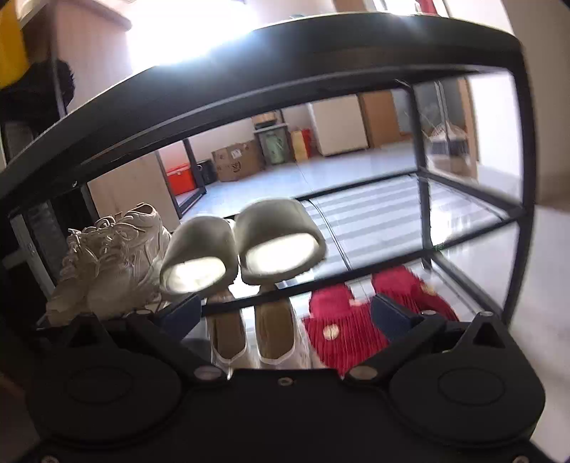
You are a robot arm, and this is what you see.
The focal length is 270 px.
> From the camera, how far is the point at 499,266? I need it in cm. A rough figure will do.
53cm.
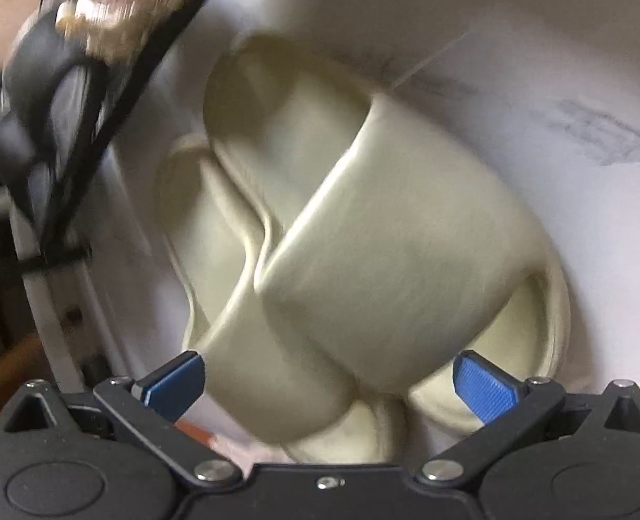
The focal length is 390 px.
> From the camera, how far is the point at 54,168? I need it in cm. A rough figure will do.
32cm.
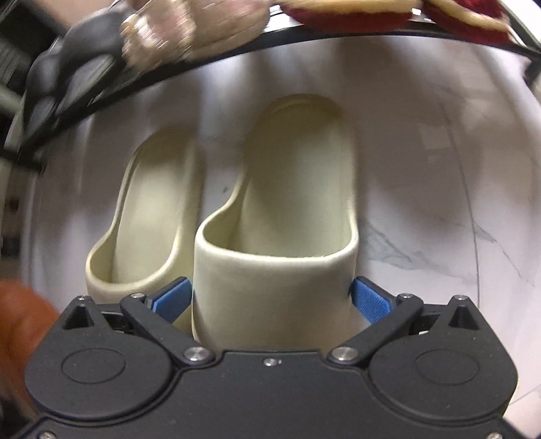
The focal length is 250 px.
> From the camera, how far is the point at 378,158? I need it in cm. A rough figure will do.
19cm.
